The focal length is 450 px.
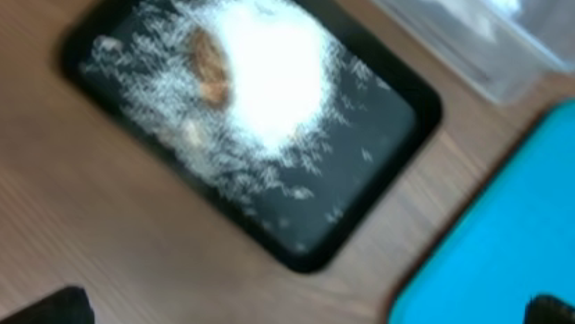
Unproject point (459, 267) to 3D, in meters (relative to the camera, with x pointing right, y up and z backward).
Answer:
(0.151, -0.093, -0.390)

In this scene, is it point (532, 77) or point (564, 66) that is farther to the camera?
point (532, 77)

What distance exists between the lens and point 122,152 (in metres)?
0.376

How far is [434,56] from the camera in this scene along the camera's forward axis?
0.399 metres

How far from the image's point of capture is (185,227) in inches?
14.86

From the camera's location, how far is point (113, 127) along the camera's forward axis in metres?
0.376

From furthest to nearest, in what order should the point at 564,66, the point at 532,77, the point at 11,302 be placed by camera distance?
1. the point at 532,77
2. the point at 11,302
3. the point at 564,66

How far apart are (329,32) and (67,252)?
283 millimetres

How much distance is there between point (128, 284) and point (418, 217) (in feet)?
0.817

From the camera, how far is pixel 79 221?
1.220ft

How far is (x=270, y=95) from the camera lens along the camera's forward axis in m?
0.384

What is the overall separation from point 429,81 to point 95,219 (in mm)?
308

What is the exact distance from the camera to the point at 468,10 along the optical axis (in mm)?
341

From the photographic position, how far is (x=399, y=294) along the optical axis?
387mm

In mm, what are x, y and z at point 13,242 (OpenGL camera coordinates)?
(-217, -64, -367)

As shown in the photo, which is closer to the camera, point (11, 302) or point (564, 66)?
point (564, 66)

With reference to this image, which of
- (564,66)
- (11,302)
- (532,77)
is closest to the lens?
(564,66)

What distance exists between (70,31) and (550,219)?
17.49 inches

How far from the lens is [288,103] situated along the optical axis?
38.5 centimetres

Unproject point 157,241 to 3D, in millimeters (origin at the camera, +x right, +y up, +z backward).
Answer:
(-106, -64, -376)

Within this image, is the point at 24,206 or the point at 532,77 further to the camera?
the point at 532,77

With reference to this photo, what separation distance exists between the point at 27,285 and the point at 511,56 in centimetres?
42.0

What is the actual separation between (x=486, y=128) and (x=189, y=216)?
0.273 m
